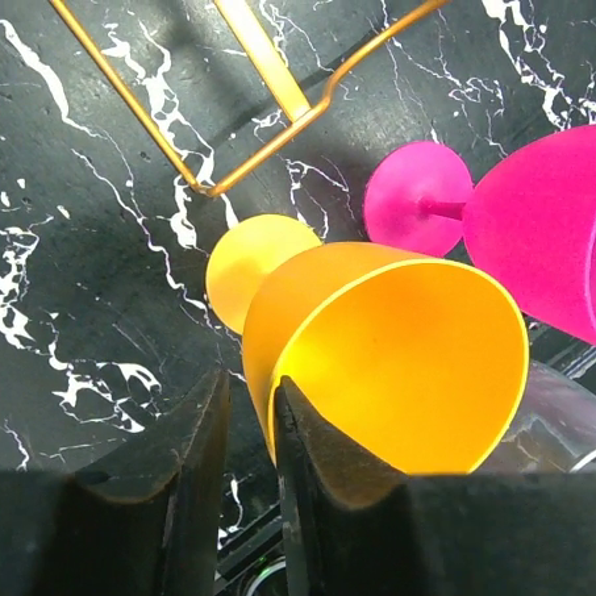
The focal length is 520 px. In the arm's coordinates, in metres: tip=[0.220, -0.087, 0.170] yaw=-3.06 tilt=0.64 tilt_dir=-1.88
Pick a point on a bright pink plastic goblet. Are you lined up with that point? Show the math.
Bright pink plastic goblet: at (575, 220)
Going straight down, the gripper lands at: (239, 371)
Offset right in the picture ≈ 0.104 m
Offset up in the picture ≈ 0.046 m
Picture right, in the arm's axes = (cos(yaw), sin(yaw)) = (cos(-3.06), sin(-3.06)) = (-0.997, -0.082)
Picture up, in the arm's axes = (-sin(yaw), cos(yaw)) = (0.082, -0.997)
Move = offset right × picture right + offset up × picture up = 0.104 × (-0.997, -0.082) + 0.046 × (0.082, -0.997) = (-0.100, -0.054) m
New position = tip + move = (0.220, -0.087) + (-0.100, -0.054) = (0.120, -0.141) m
Length of the move = √((-0.100)² + (-0.054)²) = 0.114 m
Lined up (within 0.02 m)? 0.114 ≥ 0.02, so no
